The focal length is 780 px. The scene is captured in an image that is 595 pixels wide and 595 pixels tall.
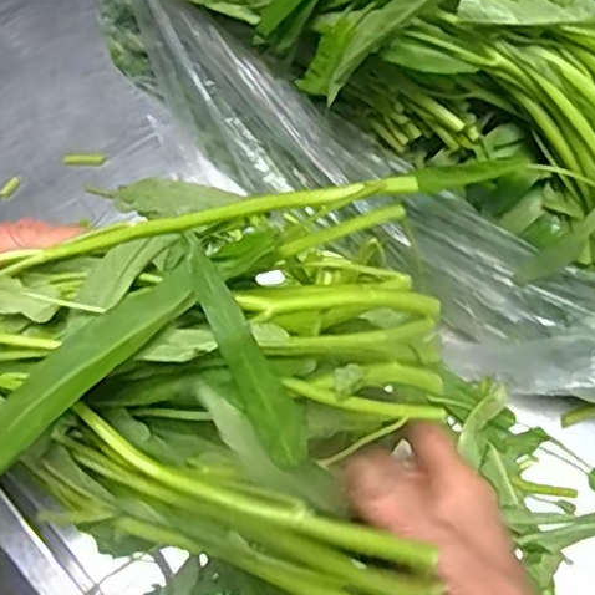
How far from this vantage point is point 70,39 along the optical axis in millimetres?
694

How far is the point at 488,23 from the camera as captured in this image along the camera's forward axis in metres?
0.359

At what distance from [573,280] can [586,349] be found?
0.194 ft

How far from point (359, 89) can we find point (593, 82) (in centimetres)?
13.8

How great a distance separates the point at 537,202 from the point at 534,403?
18.5 centimetres

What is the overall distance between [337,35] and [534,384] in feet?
0.822

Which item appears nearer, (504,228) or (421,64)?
(421,64)

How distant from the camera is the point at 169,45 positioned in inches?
22.50

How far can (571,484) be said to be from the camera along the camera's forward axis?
53.6 centimetres

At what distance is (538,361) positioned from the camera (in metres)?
0.489

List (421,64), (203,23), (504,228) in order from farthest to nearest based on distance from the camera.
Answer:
1. (203,23)
2. (504,228)
3. (421,64)

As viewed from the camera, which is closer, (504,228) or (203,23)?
(504,228)

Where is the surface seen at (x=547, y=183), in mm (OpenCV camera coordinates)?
(137, -63, 420)

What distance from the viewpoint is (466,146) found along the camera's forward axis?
1.396 feet

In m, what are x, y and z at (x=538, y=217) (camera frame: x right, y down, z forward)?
(0.134, -0.046, 0.427)

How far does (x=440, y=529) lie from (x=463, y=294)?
0.667 feet

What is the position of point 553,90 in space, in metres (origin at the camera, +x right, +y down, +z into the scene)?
(0.127, -0.103, 0.375)

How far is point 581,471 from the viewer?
1.770ft

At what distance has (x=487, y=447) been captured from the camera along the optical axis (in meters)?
0.534

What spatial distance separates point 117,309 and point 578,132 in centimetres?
24.1

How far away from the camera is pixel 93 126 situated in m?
0.661

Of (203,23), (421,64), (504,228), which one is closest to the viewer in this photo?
(421,64)
